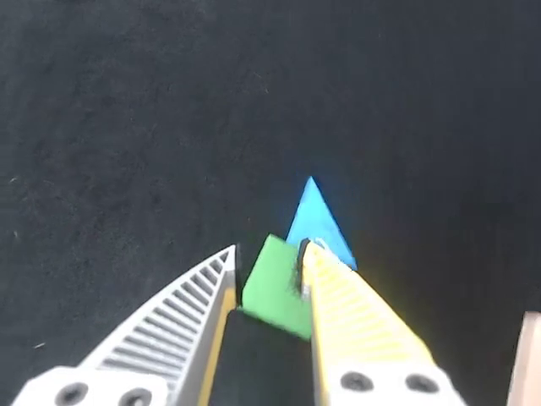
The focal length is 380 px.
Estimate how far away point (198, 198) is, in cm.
18.5
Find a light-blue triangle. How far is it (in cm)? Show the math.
Location: (314, 220)
Endpoints: (291, 244), (336, 221)
Apparent size = √((336 − 291)² + (244 − 221)²) = 51 px
Real size ≈ 2.4 cm
Depth = focal length × real size ÷ apparent size = 380 × 2.4 ÷ 51 = 17.9 cm
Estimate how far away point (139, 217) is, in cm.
18.2
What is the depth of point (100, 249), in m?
0.178
